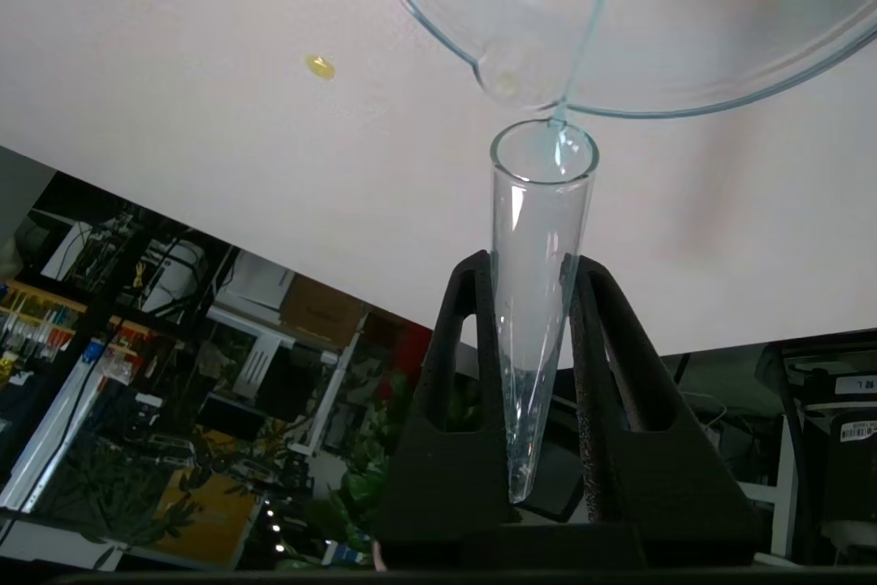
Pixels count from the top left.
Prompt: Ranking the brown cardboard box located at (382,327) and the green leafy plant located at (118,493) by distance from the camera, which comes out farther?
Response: the brown cardboard box

